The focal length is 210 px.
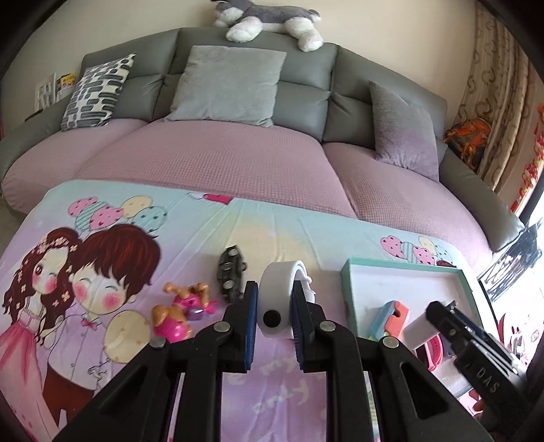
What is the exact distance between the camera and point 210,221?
0.31 metres

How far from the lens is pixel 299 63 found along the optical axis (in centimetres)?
70.1

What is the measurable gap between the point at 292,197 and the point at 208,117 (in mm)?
483

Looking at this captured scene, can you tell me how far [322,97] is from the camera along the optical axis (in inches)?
30.55

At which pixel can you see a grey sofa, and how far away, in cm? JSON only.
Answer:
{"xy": [306, 99], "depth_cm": 75.8}

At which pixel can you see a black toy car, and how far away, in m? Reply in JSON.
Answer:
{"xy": [232, 274], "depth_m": 0.226}

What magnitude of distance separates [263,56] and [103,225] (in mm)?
815

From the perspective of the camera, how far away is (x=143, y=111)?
2.382ft

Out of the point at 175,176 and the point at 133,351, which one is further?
the point at 175,176

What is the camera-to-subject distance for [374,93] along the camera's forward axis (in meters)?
0.69

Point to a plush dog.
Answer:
(268, 17)

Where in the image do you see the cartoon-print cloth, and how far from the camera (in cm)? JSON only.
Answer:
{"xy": [142, 211], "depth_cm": 29.4}

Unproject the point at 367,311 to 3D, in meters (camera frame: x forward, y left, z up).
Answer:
(0.244, -0.128, -0.104)

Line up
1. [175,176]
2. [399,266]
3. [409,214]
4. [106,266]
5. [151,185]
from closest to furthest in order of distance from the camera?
1. [106,266]
2. [399,266]
3. [151,185]
4. [175,176]
5. [409,214]

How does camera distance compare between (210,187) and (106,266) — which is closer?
(106,266)

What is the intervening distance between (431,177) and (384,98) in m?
0.42

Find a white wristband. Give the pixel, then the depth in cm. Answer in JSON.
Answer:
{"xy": [277, 295], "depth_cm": 10.4}

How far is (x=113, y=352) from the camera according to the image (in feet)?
0.49

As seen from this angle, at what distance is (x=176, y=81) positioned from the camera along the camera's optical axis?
2.290ft

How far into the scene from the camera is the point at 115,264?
218 millimetres

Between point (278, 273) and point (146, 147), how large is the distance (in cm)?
57.0

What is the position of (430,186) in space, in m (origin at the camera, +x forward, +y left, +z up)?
(0.671, -0.669, 0.199)
